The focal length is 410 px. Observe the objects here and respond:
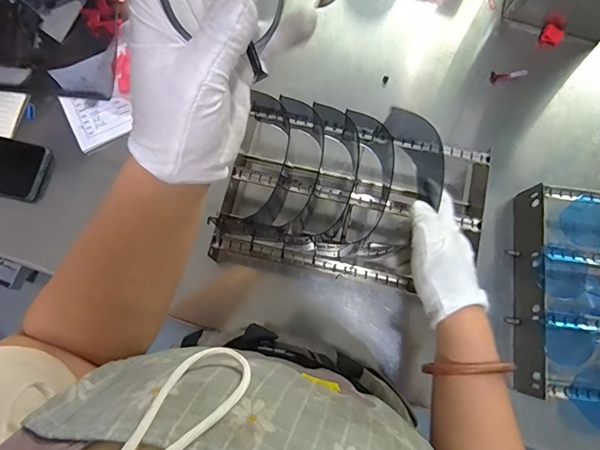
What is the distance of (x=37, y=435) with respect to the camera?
19.3 centimetres

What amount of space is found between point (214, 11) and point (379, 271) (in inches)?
13.15

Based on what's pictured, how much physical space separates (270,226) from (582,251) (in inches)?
14.39

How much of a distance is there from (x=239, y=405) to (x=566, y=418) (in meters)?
0.477

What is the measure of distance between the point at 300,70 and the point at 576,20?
0.414m

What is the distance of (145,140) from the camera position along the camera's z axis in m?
0.232

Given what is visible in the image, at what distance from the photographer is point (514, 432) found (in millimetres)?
330

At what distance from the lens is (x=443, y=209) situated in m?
0.403

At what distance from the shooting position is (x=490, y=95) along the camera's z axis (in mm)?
602

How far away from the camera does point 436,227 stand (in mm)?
380

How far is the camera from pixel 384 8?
2.052ft

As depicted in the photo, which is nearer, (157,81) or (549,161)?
(157,81)

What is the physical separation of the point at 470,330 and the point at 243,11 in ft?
0.988

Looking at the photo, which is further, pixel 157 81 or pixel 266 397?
pixel 266 397

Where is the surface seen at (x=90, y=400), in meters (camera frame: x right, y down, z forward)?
(-0.117, 0.097, 0.227)

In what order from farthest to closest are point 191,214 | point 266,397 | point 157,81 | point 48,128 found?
point 48,128, point 191,214, point 266,397, point 157,81

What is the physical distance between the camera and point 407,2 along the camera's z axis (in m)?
0.634

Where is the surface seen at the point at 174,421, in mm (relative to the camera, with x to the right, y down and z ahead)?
(-64, 99, 206)

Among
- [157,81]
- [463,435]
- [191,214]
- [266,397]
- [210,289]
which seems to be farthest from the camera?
[210,289]

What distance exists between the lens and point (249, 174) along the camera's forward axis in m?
0.500

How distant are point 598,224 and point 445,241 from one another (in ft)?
1.166

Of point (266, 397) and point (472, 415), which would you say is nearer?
point (266, 397)

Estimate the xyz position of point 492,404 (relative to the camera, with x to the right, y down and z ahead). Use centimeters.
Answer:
(15.7, 14.6, 33.2)
